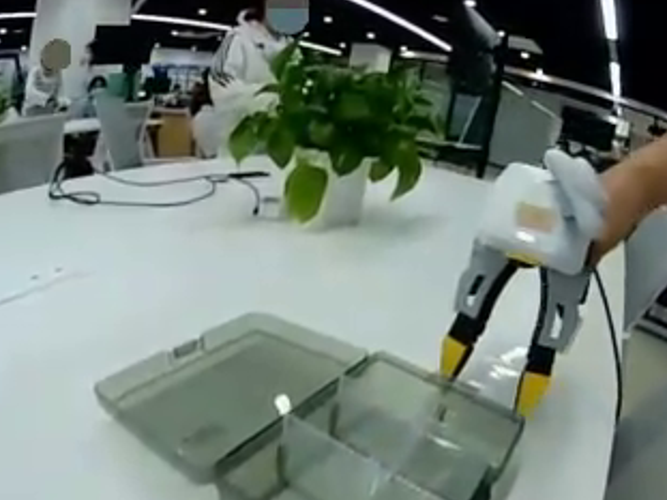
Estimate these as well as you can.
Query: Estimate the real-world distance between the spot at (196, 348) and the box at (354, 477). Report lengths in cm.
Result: Somewhere around 15.9 cm.
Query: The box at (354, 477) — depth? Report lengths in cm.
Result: 22.0 cm or so.
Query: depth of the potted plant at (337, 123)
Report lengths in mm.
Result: Close to 687 mm.
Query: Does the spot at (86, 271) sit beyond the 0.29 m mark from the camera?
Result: yep
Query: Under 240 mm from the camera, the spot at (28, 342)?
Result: nope
